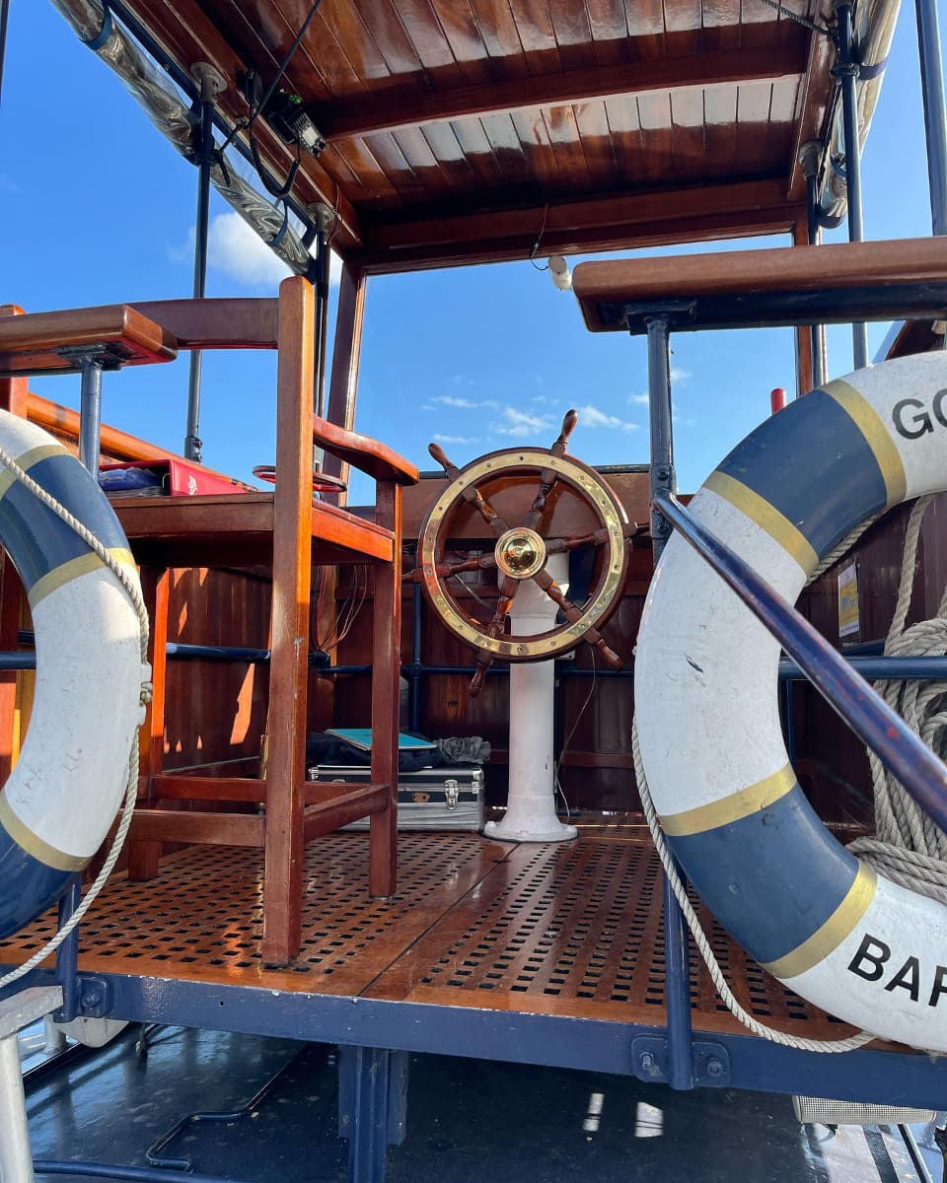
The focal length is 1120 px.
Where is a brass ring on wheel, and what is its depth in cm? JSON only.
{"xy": [600, 595], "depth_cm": 307.7}
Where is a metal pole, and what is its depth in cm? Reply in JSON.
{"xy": [658, 542], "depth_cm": 185.6}
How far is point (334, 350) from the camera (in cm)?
408.5
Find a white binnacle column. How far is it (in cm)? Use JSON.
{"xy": [533, 726], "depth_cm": 331.8}
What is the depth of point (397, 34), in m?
3.33
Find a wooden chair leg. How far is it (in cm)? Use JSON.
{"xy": [291, 628], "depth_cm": 211.5}
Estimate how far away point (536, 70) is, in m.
3.47
